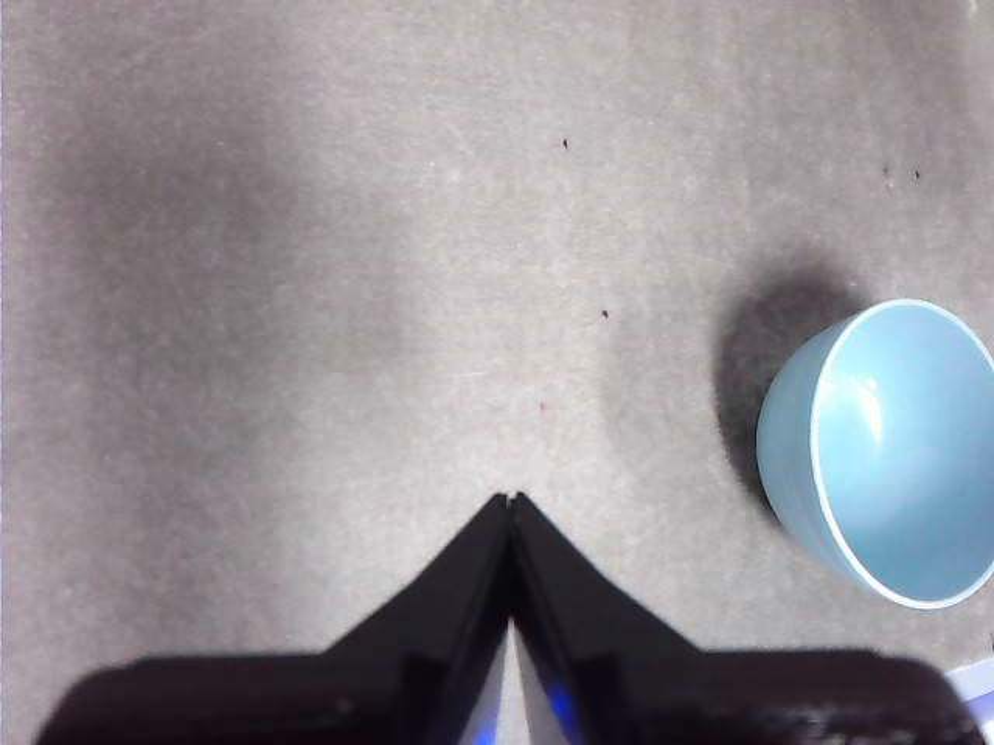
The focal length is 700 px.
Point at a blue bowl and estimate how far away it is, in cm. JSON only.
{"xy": [886, 450], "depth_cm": 33.2}
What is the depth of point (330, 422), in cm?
24.2
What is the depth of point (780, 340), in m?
0.329
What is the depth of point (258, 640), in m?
0.225
